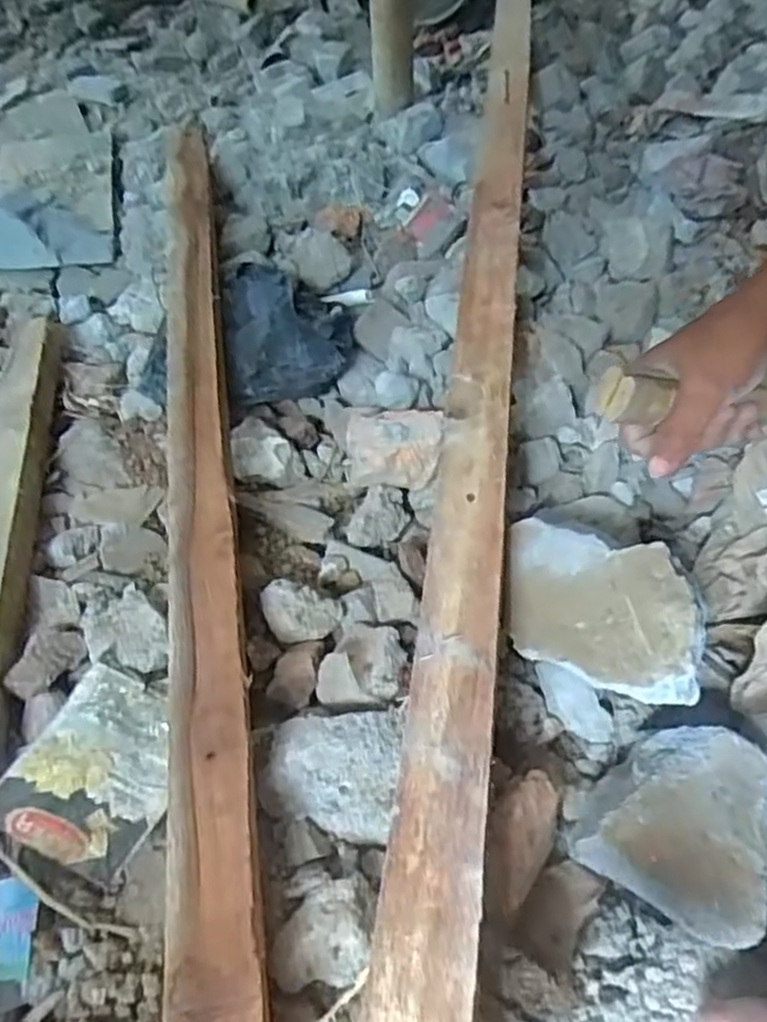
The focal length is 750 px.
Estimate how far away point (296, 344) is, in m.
0.81
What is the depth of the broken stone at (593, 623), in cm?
52.9
